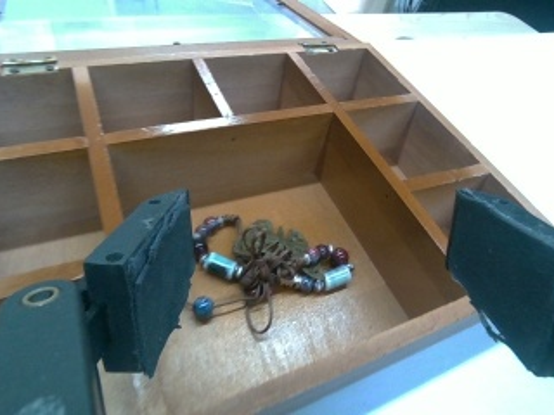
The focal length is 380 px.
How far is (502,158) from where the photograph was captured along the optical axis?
29.6 centimetres

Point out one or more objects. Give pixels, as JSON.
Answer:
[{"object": "brown cord knot", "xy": [270, 258]}]

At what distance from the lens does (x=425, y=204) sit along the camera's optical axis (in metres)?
0.195

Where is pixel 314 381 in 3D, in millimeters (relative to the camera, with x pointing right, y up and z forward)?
(12, -55, 117)

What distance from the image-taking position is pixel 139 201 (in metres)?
0.199

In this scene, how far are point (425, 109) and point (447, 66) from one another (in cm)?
19.5

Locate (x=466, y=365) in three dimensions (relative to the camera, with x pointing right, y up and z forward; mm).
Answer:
(93, -78, 181)

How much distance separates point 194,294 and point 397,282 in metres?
0.102

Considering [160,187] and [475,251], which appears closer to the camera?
[475,251]

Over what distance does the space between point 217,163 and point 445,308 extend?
13.0 centimetres

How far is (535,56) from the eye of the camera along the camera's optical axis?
0.439m

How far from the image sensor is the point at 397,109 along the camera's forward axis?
0.756ft

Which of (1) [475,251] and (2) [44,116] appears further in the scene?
(2) [44,116]

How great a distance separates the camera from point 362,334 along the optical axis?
0.593ft

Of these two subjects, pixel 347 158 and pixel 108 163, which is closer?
pixel 108 163

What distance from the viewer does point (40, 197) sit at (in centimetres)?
17.5

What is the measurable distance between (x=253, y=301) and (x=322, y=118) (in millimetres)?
106

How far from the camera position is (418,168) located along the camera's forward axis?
24.5 cm
